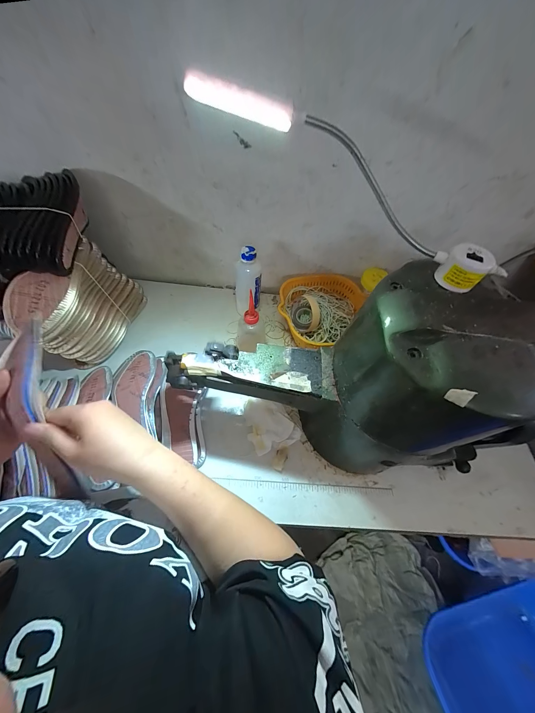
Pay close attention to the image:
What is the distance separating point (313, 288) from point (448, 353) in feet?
1.44

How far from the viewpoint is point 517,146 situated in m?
0.38

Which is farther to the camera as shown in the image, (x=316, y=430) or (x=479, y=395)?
(x=316, y=430)

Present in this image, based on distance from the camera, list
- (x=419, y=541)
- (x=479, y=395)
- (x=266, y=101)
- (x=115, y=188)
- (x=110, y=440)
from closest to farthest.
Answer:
1. (x=266, y=101)
2. (x=479, y=395)
3. (x=110, y=440)
4. (x=115, y=188)
5. (x=419, y=541)

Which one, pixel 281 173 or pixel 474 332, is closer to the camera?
pixel 474 332

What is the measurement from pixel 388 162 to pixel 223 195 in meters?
0.29

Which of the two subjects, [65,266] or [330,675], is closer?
[330,675]

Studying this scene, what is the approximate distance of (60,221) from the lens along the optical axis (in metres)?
0.38

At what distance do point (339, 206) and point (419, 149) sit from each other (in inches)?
5.64

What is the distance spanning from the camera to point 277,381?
13.75 inches

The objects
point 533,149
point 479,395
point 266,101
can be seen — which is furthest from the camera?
point 533,149

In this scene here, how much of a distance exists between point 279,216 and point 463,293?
1.239ft

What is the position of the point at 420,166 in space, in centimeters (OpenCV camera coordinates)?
(25.7, -31.9, 41.8)

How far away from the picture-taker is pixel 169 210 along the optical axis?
1.683 feet

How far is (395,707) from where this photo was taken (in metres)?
0.81

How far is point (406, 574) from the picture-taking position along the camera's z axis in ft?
3.22

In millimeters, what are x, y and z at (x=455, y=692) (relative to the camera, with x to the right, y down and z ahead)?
(676, 1206, 895)

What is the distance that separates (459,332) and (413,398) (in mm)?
74

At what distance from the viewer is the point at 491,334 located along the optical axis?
9.15 inches

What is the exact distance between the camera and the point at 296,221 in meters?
0.52

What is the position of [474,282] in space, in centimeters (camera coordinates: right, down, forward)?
(20.8, -7.4, 25.0)

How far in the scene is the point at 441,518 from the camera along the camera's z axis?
1.458 ft

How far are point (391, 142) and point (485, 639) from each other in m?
1.69
